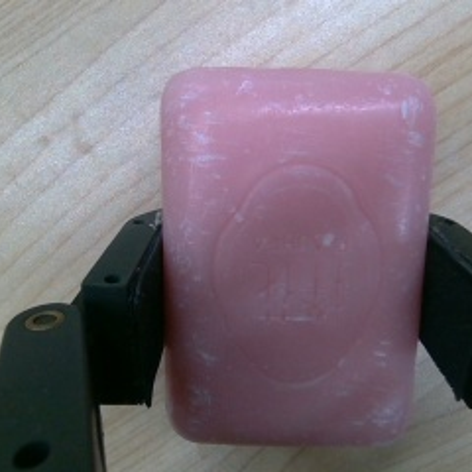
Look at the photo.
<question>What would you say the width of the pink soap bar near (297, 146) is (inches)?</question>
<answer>1.9 inches, roughly.</answer>
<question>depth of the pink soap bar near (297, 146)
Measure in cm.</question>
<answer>Approximately 7.2 centimeters.</answer>
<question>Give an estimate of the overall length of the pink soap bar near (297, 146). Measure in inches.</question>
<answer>Approximately 2.7 inches.</answer>
